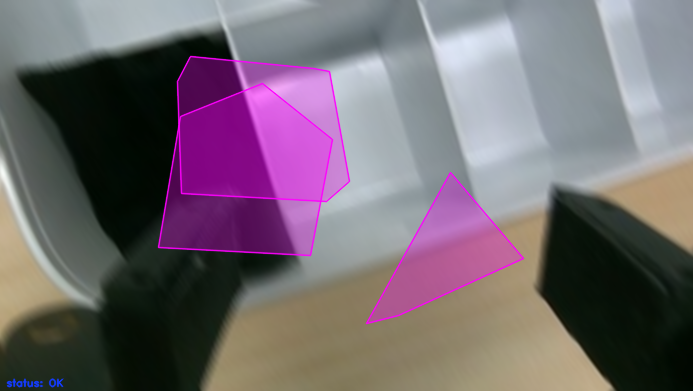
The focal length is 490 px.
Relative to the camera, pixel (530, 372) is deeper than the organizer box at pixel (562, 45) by four centimetres.
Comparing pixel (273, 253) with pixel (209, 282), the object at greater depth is pixel (273, 253).
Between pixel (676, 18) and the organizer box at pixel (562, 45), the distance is six centimetres.
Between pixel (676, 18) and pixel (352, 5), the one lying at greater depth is pixel (676, 18).
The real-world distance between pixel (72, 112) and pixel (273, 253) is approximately seven centimetres.
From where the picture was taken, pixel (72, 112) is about fourteen centimetres away.
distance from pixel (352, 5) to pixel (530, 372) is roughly eighteen centimetres
